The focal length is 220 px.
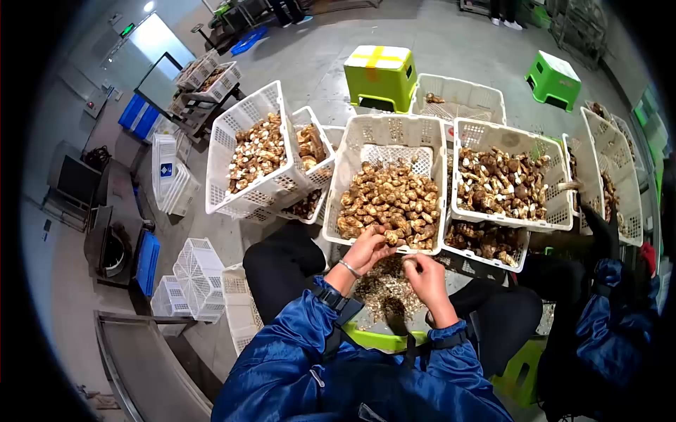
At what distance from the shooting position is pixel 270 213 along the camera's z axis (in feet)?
2.978

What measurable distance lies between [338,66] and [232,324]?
1.946 metres

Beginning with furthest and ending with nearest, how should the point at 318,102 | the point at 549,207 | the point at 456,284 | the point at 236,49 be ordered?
the point at 236,49 → the point at 318,102 → the point at 456,284 → the point at 549,207

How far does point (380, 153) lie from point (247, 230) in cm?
86.0

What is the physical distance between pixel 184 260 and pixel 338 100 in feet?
4.825

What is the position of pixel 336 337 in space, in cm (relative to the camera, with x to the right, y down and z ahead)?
(-3.2, 31.3, 45.7)

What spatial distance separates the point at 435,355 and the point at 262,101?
106.0 cm

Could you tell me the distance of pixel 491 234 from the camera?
689 mm

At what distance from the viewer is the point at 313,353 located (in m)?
0.334

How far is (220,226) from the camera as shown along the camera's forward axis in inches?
49.03

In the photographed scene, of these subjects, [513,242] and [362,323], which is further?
[362,323]

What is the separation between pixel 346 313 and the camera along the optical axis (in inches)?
16.36

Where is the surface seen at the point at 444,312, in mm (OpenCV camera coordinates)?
(184, 200, 352)

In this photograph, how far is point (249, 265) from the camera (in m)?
0.494

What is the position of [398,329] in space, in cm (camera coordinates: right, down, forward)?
(20.5, 51.0, 79.1)

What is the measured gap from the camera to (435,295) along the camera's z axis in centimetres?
36.9

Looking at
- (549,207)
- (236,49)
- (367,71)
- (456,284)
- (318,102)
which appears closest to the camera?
(549,207)

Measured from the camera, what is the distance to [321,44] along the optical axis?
1675 mm

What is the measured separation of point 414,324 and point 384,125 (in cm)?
82.5

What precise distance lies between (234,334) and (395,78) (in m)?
1.504

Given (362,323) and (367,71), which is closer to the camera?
(362,323)

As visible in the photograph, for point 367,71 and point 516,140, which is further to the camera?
point 367,71

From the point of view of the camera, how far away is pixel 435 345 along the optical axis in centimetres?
33.6
